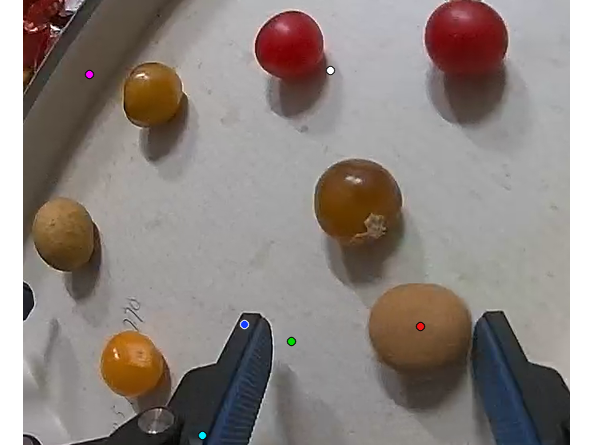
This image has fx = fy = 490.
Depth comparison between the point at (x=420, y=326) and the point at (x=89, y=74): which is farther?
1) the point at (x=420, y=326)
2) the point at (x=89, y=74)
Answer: 2)
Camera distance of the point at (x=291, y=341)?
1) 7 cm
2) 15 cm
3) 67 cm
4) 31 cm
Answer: 2)
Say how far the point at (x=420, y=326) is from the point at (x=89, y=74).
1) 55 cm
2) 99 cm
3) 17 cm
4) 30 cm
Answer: 3)
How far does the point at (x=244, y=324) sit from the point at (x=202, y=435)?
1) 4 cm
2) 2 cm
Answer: 1)
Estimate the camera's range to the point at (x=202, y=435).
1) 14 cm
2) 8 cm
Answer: 2)
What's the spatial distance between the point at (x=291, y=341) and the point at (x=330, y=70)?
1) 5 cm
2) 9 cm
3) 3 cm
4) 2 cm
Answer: 2)
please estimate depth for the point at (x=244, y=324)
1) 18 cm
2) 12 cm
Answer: 2)
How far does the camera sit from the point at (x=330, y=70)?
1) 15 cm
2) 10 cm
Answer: 1)
